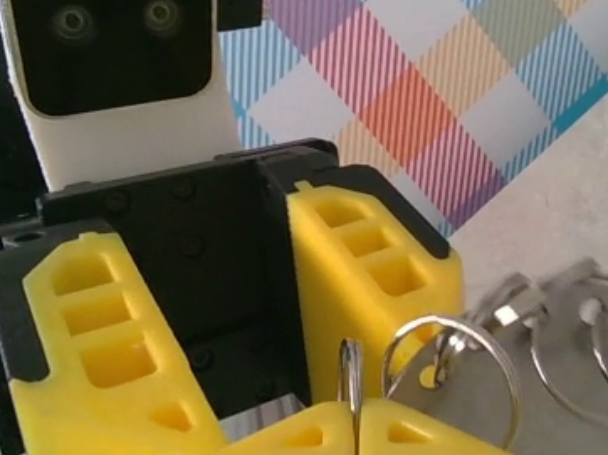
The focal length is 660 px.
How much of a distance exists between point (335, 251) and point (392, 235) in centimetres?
1.3

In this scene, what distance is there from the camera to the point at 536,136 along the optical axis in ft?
2.583

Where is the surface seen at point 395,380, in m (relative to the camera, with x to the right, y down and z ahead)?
(0.017, 0.028, 0.122)

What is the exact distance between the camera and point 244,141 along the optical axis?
2.412 ft

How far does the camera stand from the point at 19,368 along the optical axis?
105 mm

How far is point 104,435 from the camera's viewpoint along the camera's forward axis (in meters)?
0.095

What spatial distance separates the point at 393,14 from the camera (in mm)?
714

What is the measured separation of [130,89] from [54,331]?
0.068m

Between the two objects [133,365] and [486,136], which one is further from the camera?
[486,136]

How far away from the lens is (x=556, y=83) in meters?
0.769

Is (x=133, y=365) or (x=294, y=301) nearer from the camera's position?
(x=133, y=365)

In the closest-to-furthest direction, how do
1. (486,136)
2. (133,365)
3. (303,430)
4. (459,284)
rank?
(303,430)
(133,365)
(459,284)
(486,136)

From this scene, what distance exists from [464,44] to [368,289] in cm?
67.0

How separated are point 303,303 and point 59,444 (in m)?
0.072

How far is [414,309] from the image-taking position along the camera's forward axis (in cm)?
12.4

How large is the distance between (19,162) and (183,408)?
0.143 metres

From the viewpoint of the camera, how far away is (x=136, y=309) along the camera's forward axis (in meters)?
0.118

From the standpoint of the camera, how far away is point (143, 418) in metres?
0.098

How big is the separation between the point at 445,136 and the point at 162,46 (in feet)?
2.135

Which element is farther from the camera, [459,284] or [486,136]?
[486,136]

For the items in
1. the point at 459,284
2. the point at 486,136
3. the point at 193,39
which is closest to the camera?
the point at 459,284

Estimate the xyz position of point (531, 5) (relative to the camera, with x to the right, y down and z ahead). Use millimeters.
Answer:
(263, -256, 734)

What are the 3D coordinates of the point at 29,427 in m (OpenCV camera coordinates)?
(-0.039, 0.028, 0.097)
